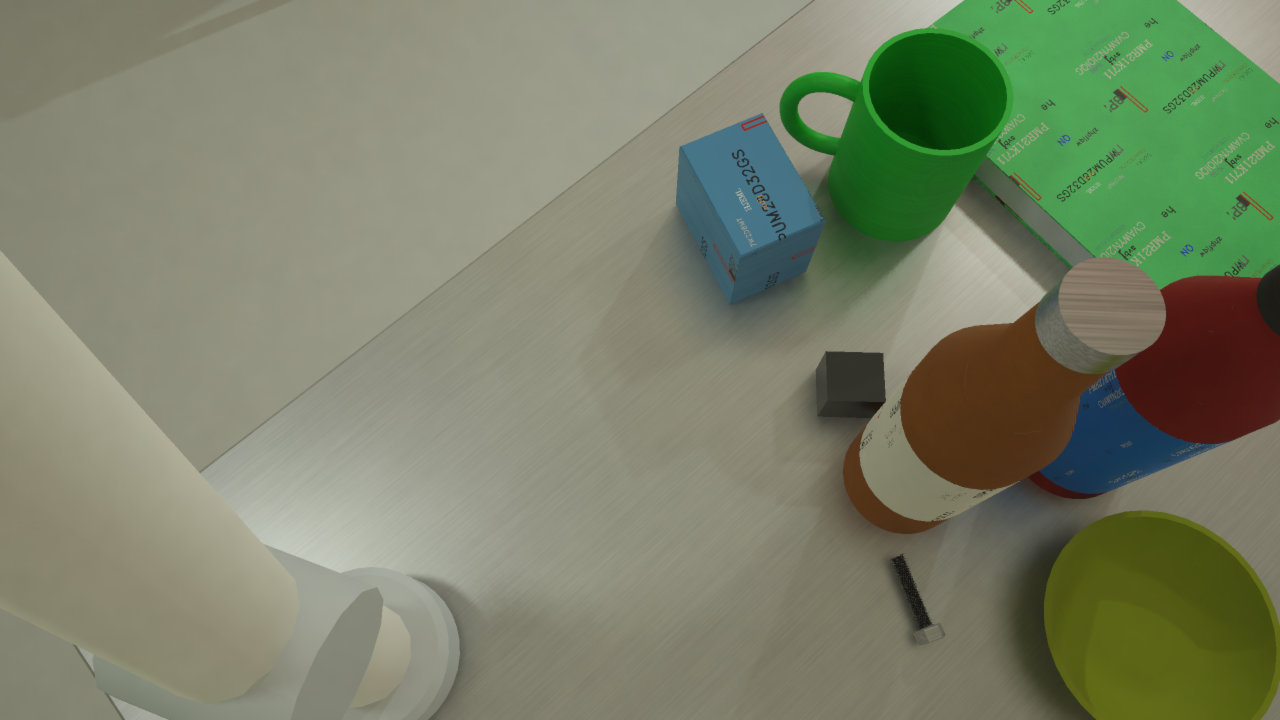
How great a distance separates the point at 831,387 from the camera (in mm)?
469

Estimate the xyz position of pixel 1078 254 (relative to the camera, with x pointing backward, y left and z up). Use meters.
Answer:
(-0.511, -0.238, 0.057)

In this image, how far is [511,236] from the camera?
1.739ft

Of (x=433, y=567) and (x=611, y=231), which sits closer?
(x=433, y=567)

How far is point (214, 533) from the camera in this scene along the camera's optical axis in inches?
8.51

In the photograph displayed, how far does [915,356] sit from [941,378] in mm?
169

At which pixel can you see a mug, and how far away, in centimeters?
(922, 108), 52.1 centimeters

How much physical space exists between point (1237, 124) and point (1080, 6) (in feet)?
0.361

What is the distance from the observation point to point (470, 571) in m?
0.470

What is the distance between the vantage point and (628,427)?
19.43 inches

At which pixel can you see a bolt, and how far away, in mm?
(920, 611), 453 mm

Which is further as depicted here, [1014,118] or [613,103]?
[613,103]

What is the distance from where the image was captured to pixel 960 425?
0.335m

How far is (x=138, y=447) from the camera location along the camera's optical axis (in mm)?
178

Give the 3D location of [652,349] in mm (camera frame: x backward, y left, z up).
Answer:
(-508, -7, 6)

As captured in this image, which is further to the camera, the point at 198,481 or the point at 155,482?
the point at 198,481

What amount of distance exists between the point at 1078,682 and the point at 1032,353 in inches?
8.98

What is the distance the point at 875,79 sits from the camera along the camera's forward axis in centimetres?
48.7

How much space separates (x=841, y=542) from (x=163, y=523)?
13.81 inches
